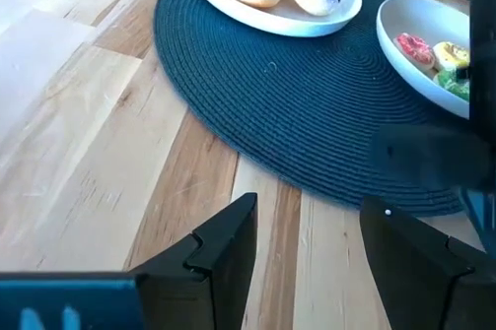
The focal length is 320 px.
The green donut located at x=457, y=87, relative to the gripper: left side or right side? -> It's right for the green donut located at x=457, y=87.
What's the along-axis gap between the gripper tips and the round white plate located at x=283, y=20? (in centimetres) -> Estimated 21.7 cm.
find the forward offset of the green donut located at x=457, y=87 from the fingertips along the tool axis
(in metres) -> 0.220 m more.
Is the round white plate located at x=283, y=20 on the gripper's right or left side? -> left
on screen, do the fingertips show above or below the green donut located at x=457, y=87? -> In the image, the fingertips are below the green donut located at x=457, y=87.
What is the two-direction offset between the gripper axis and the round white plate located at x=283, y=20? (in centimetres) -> Shift 1.4 cm to the left and 7.3 cm up.
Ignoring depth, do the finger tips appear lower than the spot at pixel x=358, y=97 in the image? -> Yes.
